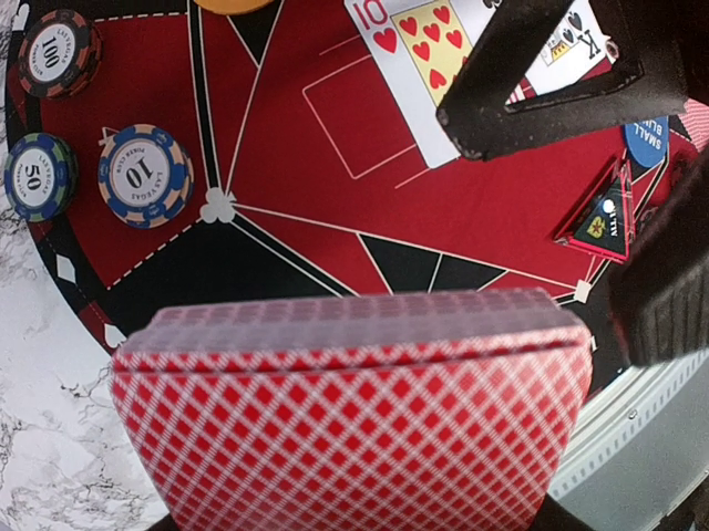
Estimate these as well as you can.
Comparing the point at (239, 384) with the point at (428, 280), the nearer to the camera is the point at (239, 384).
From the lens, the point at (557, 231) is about 7.3 inches away.
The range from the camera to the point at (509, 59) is 2.6 inches.
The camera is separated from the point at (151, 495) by 7.8 inches.
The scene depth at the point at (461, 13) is 5.6 inches.
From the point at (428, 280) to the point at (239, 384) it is 5.9 inches.
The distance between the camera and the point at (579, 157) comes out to 6.9 inches.
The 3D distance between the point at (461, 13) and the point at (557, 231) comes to 4.9 inches.
